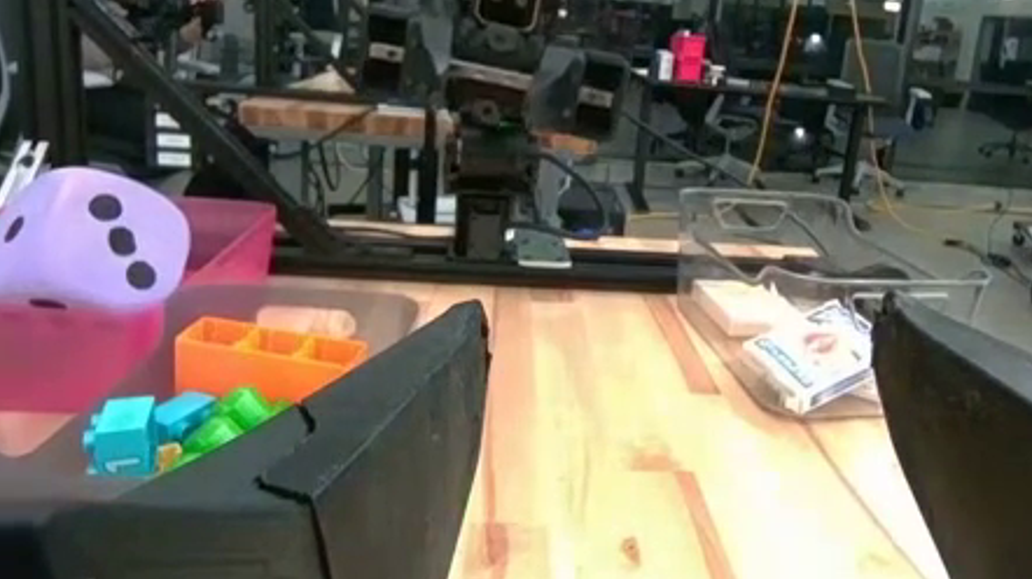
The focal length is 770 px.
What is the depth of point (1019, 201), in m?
4.944
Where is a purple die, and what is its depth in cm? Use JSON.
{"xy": [80, 243], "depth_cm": 41.9}
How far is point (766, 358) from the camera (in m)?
0.549
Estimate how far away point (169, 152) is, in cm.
176.3
